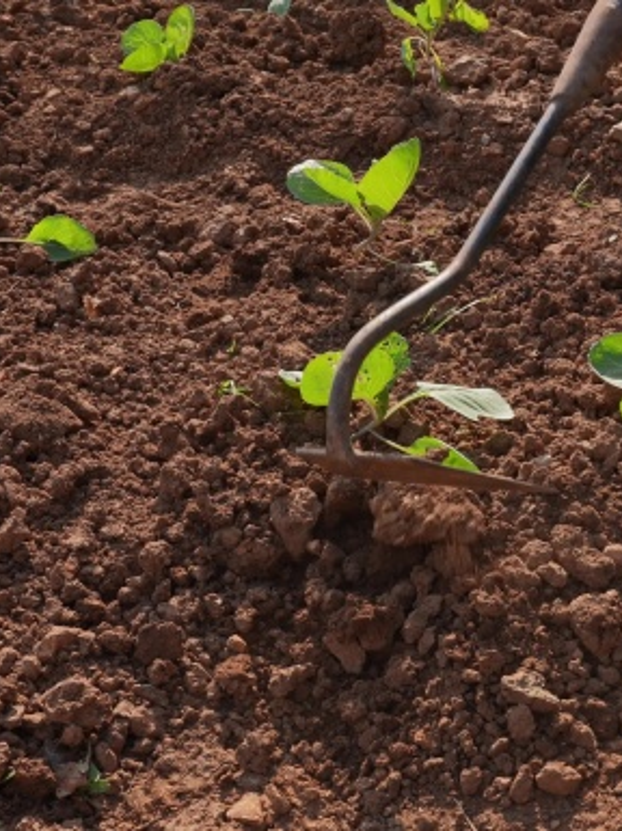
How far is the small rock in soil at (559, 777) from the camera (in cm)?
204.3
